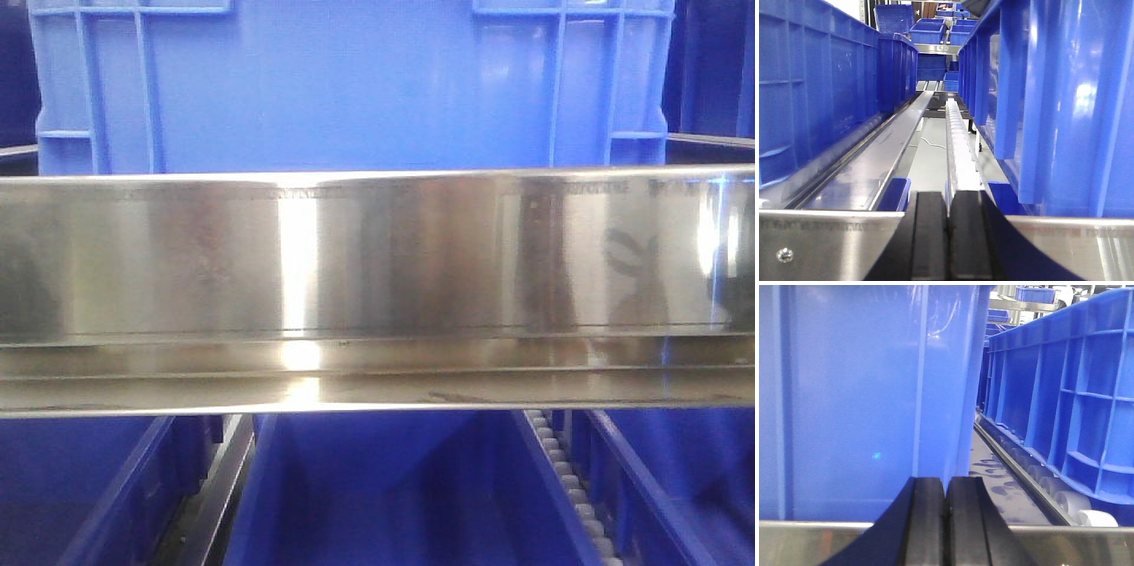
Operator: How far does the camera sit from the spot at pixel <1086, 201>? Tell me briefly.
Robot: 19.5 cm.
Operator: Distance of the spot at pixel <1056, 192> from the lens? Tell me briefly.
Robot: It's 19.5 cm away.
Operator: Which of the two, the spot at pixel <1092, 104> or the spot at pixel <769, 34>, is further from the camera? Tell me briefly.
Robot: The farther one is the spot at pixel <769, 34>.
